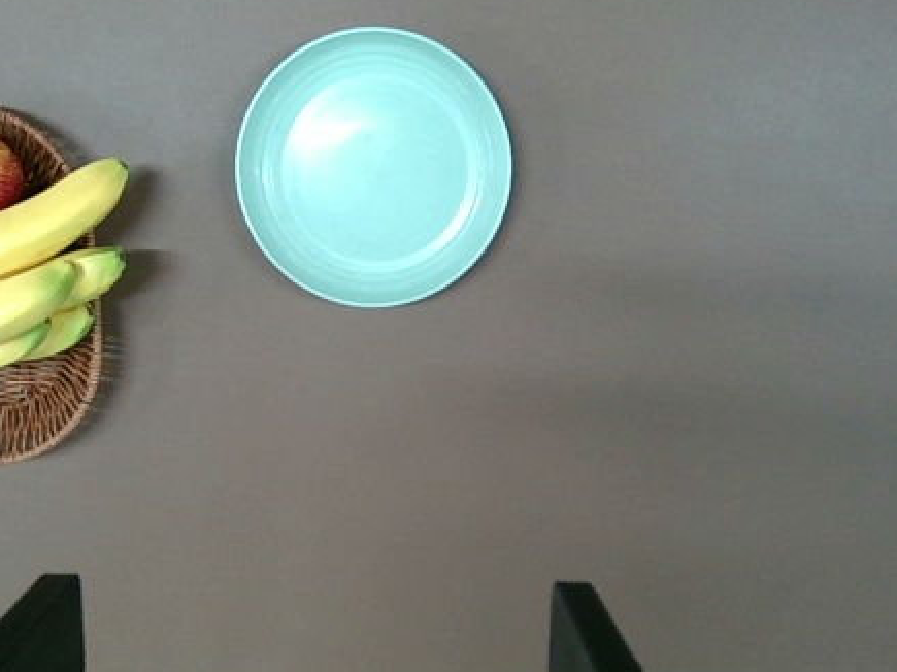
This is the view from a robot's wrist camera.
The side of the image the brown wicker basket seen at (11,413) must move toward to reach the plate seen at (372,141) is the right.
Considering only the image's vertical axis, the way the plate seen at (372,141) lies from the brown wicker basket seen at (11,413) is up.
